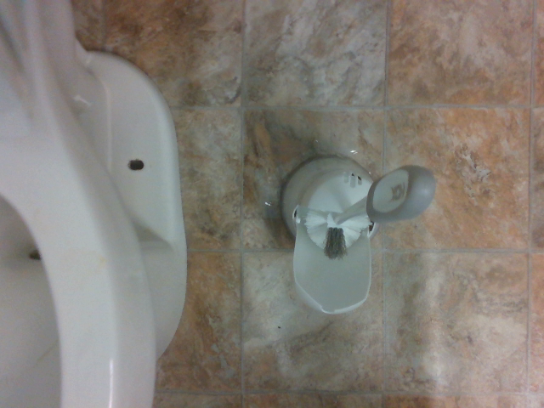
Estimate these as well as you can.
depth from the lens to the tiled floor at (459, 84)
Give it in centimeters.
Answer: 69.9 cm
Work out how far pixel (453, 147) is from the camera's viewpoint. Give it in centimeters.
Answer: 70.2 cm
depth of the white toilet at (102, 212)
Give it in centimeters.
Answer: 36.8 cm
